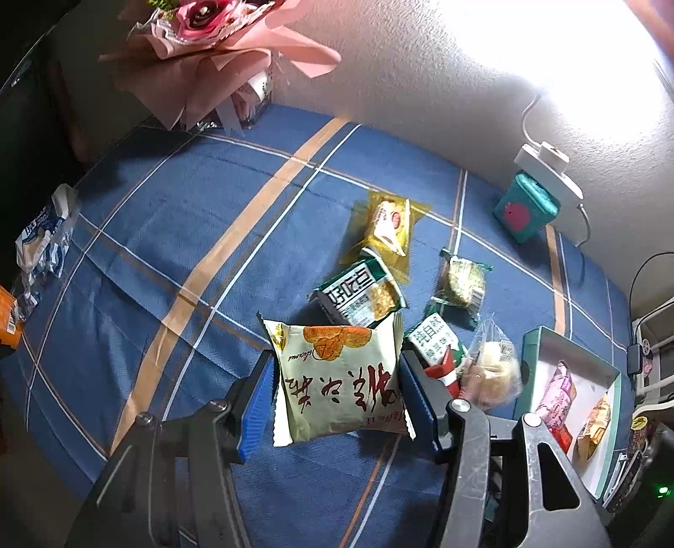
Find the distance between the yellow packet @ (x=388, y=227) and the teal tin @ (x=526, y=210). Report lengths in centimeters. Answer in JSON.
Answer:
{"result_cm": 23.0}
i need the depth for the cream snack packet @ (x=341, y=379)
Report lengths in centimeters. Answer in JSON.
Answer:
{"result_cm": 11.0}
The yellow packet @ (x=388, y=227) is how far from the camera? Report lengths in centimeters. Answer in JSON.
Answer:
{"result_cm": 24.3}
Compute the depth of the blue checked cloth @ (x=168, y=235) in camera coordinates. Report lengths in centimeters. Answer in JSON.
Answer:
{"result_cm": 25.1}
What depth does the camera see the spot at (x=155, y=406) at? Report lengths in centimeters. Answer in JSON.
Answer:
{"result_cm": 17.8}
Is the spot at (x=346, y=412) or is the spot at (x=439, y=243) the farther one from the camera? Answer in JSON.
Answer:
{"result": "spot at (x=439, y=243)"}
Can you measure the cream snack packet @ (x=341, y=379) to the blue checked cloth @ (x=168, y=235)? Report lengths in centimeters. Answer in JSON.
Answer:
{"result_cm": 26.3}
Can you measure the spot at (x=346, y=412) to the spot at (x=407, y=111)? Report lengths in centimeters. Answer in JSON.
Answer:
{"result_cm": 42.9}
